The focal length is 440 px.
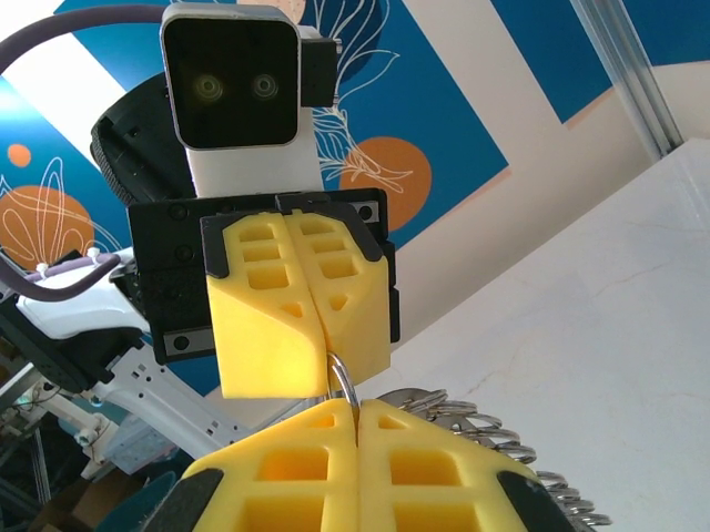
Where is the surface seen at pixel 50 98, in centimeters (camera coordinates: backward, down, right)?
(-65.2, -25.4, -45.7)

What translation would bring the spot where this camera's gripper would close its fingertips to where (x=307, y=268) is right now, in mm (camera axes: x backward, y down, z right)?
(-25, -33, -14)

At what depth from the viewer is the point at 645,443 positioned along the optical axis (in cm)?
39.3

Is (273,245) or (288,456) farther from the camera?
(273,245)

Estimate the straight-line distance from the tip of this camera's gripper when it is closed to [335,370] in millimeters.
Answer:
12

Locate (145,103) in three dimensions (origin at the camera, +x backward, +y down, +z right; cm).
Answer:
(-20.9, -7.9, -10.0)

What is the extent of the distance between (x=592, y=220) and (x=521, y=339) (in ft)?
0.835

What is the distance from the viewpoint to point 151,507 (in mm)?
856

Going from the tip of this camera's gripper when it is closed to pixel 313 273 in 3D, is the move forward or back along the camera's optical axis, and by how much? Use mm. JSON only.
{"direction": "forward", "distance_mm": 24}

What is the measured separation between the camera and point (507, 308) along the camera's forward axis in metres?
0.668

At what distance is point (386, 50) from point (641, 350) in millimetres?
539

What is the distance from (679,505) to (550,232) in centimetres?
53.1

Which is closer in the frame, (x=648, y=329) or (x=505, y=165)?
(x=648, y=329)

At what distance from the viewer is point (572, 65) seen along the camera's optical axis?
2.289 feet

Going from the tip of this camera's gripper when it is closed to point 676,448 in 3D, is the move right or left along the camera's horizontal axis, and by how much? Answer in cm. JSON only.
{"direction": "right", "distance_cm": 27.8}

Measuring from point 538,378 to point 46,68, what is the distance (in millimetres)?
812

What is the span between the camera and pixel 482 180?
753mm

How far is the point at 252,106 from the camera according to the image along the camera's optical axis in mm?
154

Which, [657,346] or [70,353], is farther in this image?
[657,346]

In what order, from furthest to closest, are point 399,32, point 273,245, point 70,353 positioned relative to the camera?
point 399,32 > point 70,353 > point 273,245

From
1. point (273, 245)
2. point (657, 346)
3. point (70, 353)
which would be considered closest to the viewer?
point (273, 245)

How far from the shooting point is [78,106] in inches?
25.95

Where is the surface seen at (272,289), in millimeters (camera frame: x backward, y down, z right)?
(-109, 6, -20)

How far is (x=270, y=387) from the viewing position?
4.14 inches

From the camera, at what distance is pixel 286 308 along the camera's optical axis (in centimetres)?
10.5

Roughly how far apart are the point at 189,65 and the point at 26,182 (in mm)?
728

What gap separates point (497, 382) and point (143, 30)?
70.4 cm
